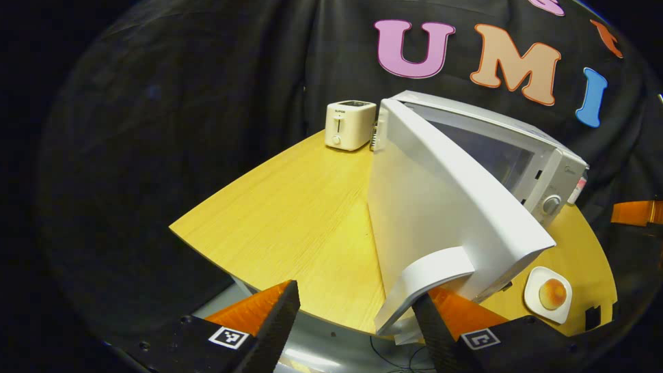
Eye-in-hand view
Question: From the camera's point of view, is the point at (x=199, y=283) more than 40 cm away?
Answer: yes

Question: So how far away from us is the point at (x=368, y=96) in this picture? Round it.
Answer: 80 cm

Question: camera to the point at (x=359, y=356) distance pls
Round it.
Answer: 65 cm

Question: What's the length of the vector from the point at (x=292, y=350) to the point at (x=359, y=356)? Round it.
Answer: 29 cm

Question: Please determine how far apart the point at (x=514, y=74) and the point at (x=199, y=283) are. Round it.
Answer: 149 cm

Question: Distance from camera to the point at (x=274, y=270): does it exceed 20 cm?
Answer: yes

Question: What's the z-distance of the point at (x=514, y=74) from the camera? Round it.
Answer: 44 cm

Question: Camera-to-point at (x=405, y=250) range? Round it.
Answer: 20 cm

